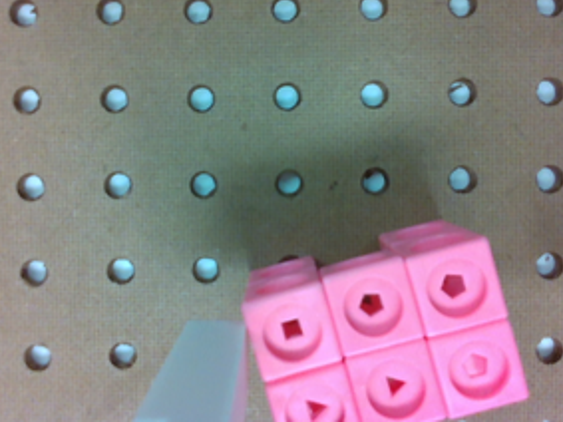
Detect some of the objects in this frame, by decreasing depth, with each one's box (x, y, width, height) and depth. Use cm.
1. pink plastic block: [378, 221, 101, 36]; 15.9 cm
2. pink plastic block: [320, 251, 104, 105]; 14.6 cm
3. pink plastic block: [428, 320, 101, 98]; 14.5 cm
4. pink plastic block: [346, 340, 100, 82]; 14.4 cm
5. pink plastic block: [267, 362, 93, 60]; 14.2 cm
6. pink plastic block: [243, 257, 99, 125]; 14.2 cm
7. pink plastic block: [388, 223, 119, 113]; 14.1 cm

